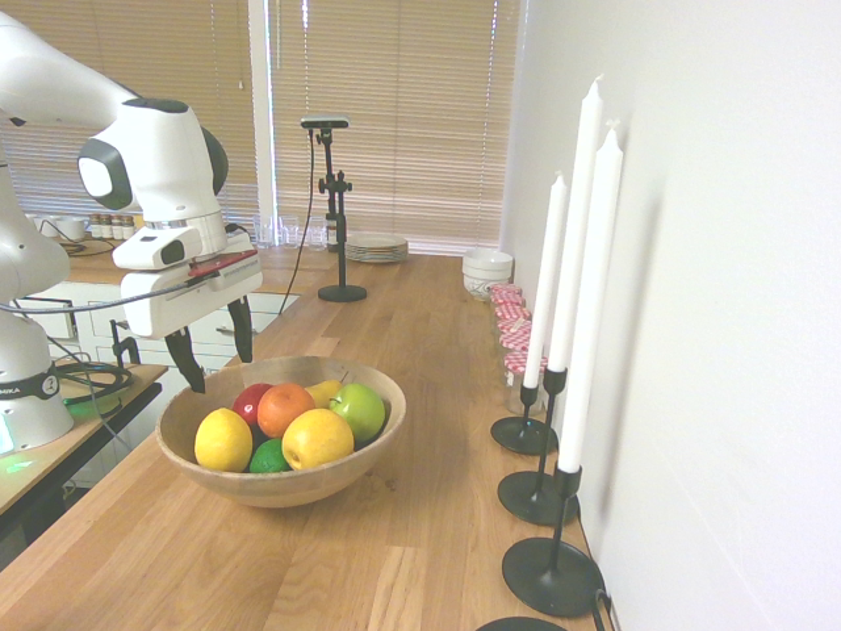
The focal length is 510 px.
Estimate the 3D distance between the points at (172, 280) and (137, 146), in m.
0.151
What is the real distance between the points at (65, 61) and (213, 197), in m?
0.315
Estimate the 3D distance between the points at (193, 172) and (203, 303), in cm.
15.9
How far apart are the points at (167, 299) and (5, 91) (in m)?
0.377
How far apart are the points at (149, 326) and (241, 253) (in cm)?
17.0
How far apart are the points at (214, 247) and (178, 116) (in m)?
0.150
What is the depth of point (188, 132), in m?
0.574
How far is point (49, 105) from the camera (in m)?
0.693
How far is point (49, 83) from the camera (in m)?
0.678
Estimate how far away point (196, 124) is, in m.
0.588
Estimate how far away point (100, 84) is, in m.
0.711
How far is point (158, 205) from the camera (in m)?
0.583
